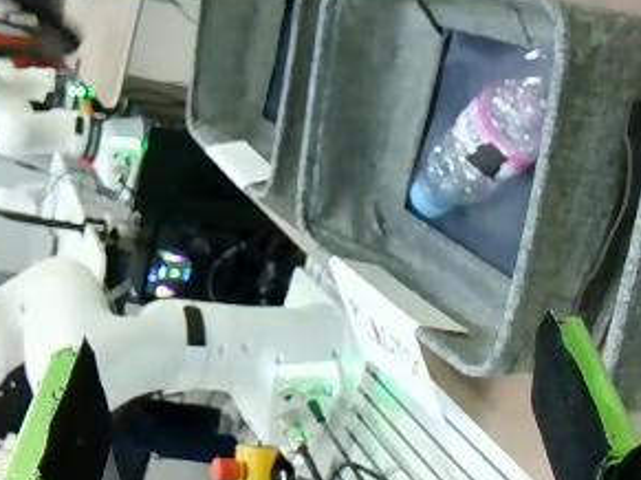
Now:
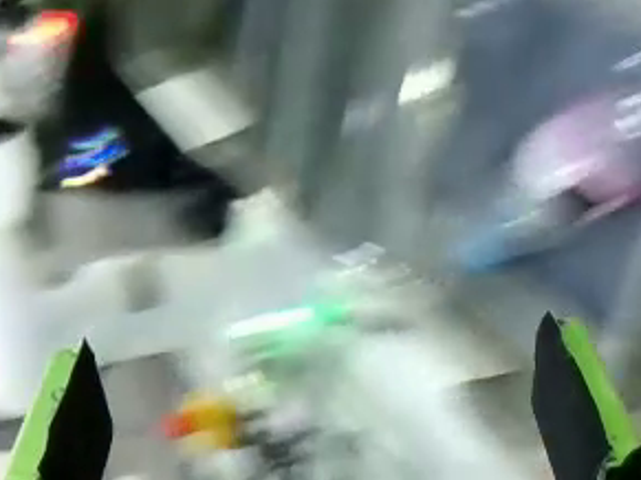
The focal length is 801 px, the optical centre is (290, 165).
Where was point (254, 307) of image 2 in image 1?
[290, 357]
